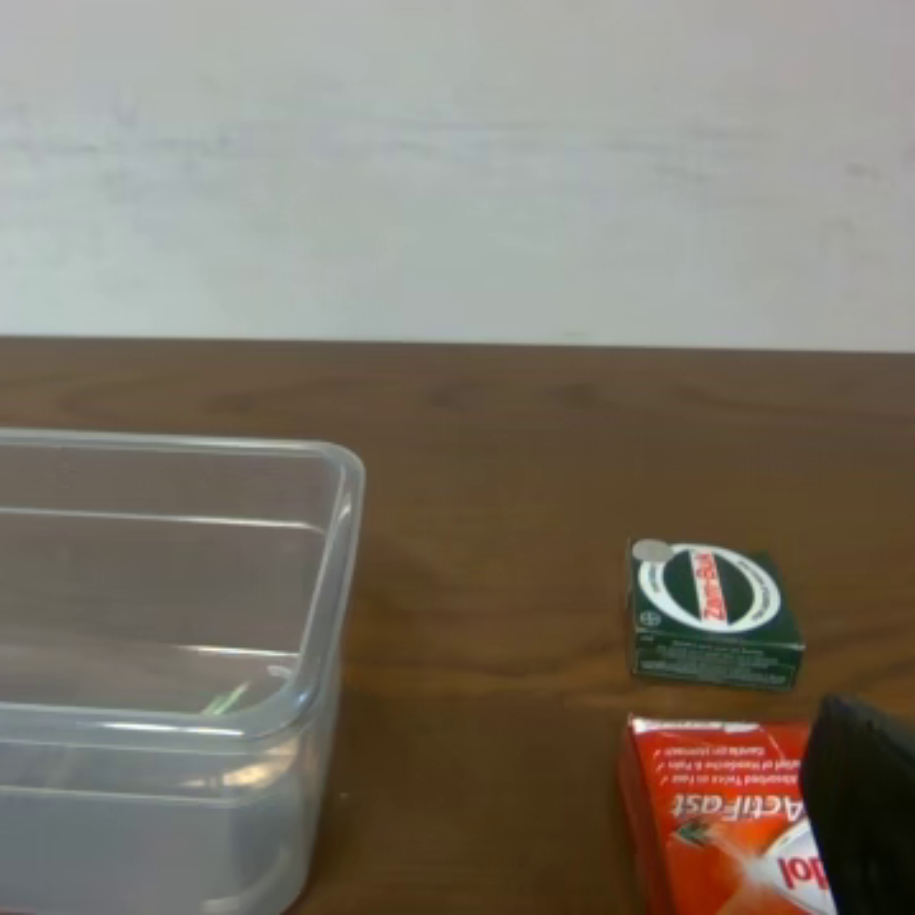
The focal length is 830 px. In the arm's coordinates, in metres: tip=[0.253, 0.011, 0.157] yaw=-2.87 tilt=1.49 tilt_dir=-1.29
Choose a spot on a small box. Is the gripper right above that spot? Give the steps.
Small box: at (710, 613)
Going straight down, the gripper lands: below the picture
Error right in the picture ≈ 0.115 m
Error up in the picture ≈ 0.186 m
Picture right, in the arm's axes = (cos(yaw), sin(yaw)) = (cos(-2.87), sin(-2.87)) = (-0.963, -0.268)
Picture up, in the arm's axes = (-sin(yaw), cos(yaw)) = (0.268, -0.963)
Move = error right × picture right + error up × picture up = 0.115 × (-0.963, -0.268) + 0.186 × (0.268, -0.963) = (-0.061, -0.210) m
Target = tip + move = (0.253, 0.011) + (-0.061, -0.210) = (0.192, -0.199) m
Distance to move = √((-0.061)² + (-0.210)²) = 0.219 m
Lined up (within 0.02 m)? 0.219 ≥ 0.02, so no
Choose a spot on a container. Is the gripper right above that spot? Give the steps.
Container: at (105, 573)
Going straight down, the gripper lands: below the picture
Error right in the picture ≈ -0.121 m
Error up in the picture ≈ 0.194 m
Picture right, in the arm's axes = (cos(yaw), sin(yaw)) = (cos(-2.87), sin(-2.87)) = (-0.963, -0.268)
Picture up, in the arm's axes = (-sin(yaw), cos(yaw)) = (0.268, -0.963)
Move = error right × picture right + error up × picture up = -0.121 × (-0.963, -0.268) + 0.194 × (0.268, -0.963) = (0.169, -0.154) m
Target = tip + move = (0.253, 0.011) + (0.169, -0.154) = (0.422, -0.143) m
Distance to move = √(0.169² + (-0.154)²) = 0.229 m
Lined up (within 0.02 m)? 0.229 ≥ 0.02, so no
